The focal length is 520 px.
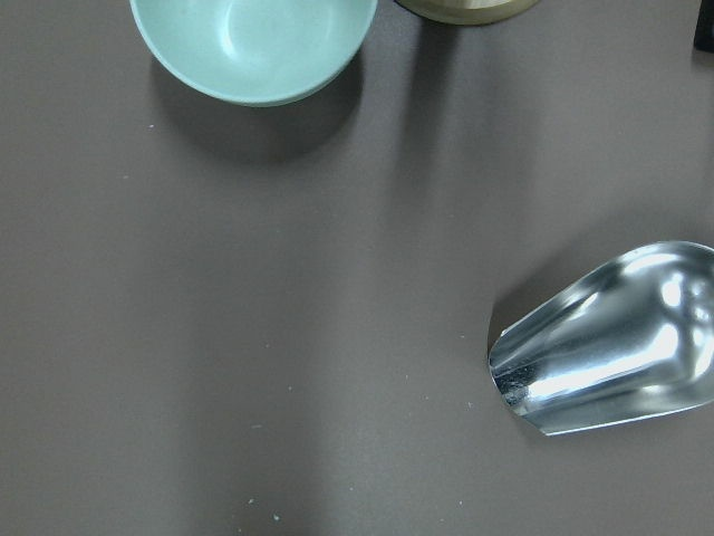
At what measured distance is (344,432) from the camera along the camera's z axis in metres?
0.330

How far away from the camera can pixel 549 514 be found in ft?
1.081

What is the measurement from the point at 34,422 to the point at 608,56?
436 millimetres

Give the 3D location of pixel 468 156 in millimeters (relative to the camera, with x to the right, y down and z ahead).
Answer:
(70, -70, 328)

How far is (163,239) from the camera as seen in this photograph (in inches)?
12.96

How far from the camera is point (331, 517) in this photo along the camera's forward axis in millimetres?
330

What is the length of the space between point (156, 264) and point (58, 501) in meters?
0.166

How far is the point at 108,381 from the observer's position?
12.99 inches

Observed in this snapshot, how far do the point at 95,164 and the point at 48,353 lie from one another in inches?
4.90

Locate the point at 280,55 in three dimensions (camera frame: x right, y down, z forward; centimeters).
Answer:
(-4.9, -13.2, 32.3)

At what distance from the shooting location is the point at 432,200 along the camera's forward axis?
0.328 meters

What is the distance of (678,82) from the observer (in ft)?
1.074

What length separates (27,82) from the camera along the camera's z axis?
32.9 centimetres

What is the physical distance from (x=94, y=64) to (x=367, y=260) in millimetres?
215

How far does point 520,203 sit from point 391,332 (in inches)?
4.56

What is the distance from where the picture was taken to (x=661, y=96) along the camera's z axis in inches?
12.89

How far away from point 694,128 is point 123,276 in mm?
376

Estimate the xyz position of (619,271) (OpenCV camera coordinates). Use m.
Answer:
(0.150, 0.003, 0.297)
